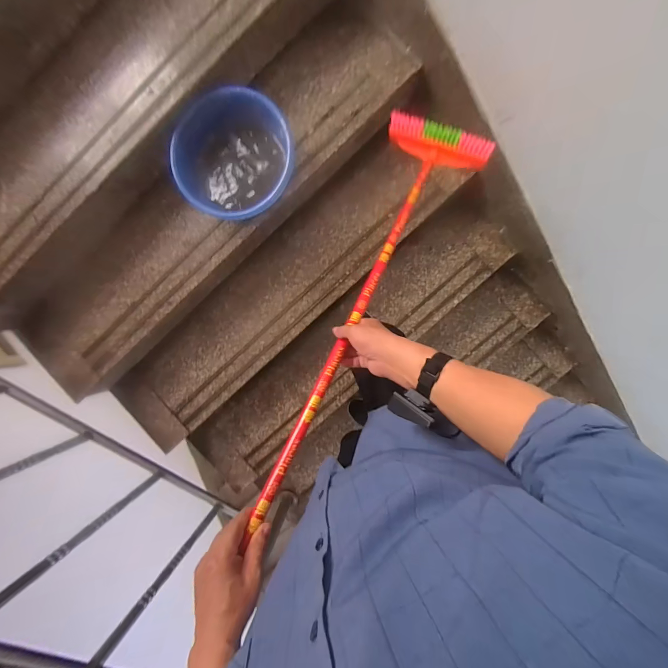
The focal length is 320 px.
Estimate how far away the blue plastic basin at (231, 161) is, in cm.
84.2
